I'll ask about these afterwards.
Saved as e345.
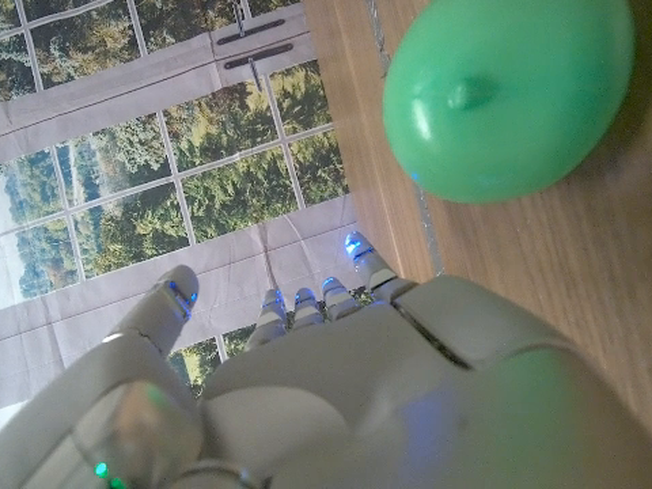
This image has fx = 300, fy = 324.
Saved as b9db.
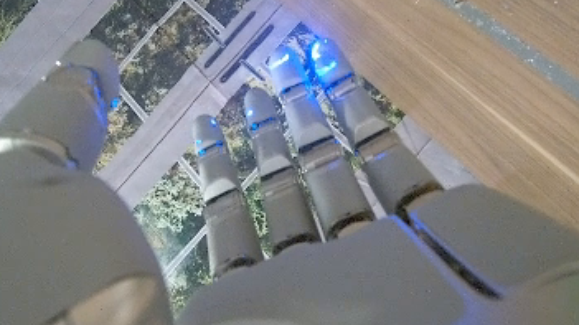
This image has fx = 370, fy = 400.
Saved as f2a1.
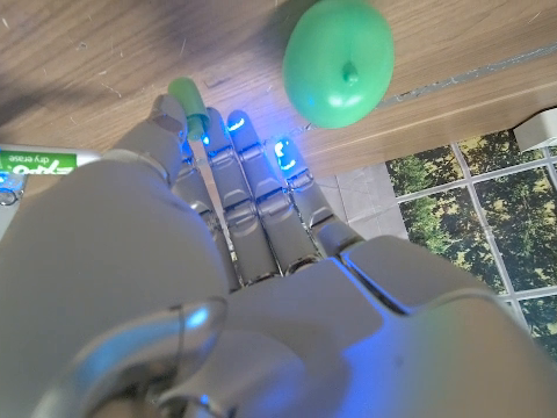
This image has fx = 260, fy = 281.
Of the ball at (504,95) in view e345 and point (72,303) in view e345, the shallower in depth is the ball at (504,95) in view e345.
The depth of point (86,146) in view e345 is 49.2 centimetres.
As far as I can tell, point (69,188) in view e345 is 48.2 centimetres from the camera.
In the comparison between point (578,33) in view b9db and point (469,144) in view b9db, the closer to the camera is point (578,33) in view b9db.
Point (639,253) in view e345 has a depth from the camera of 11.7 centimetres.
